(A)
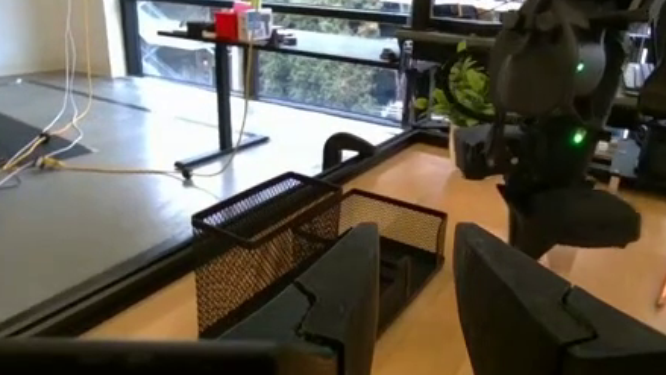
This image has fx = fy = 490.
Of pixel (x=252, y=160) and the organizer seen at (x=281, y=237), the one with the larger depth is pixel (x=252, y=160).
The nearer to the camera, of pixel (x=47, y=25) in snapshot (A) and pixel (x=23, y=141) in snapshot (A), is pixel (x=23, y=141) in snapshot (A).
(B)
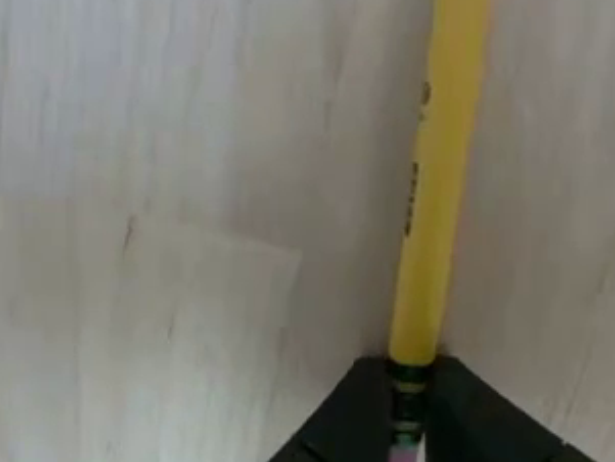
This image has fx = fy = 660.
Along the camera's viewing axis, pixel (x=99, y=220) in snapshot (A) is 2.3m out.
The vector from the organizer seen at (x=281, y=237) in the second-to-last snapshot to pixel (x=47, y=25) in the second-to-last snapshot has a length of 4.8m.
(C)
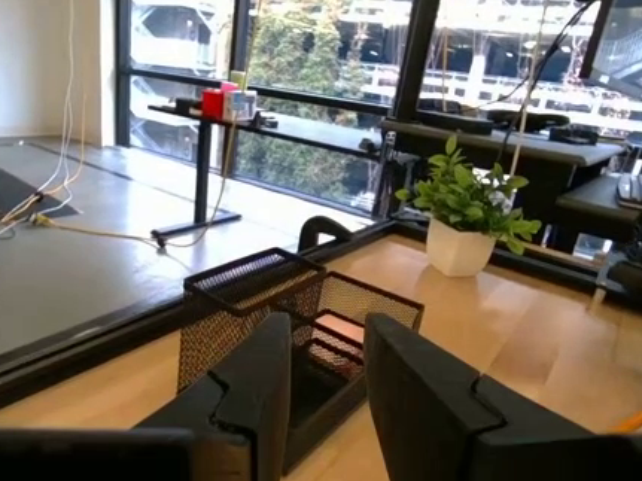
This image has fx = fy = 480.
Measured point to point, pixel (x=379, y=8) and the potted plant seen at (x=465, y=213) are 3.1m apart.
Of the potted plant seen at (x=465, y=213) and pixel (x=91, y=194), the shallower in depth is the potted plant seen at (x=465, y=213).
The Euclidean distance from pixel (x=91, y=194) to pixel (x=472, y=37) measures 2.8m.
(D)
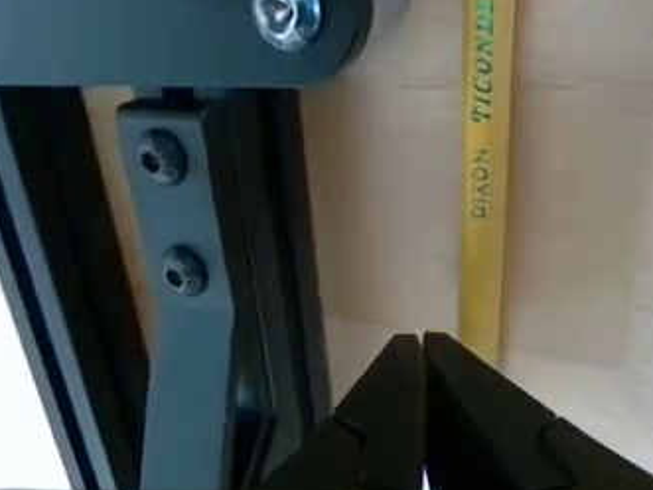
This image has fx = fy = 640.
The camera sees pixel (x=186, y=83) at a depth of 0.1m.
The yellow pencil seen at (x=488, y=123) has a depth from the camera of 0.1m.
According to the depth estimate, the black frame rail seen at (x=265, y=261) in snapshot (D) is 0.1m from the camera.
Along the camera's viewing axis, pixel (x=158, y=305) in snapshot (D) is 0.1m out.
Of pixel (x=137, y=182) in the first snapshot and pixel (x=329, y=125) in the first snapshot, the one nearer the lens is pixel (x=137, y=182) in the first snapshot.
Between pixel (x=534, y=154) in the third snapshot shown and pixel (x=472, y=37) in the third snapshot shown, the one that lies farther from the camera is pixel (x=472, y=37) in the third snapshot shown.
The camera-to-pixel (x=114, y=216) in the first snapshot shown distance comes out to 2.4m.
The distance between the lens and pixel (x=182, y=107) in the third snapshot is 2.6m.
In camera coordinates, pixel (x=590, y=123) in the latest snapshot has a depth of 0.1m.
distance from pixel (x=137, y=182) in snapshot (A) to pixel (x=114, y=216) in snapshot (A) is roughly 0.4m
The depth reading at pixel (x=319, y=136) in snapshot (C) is 2.3m.
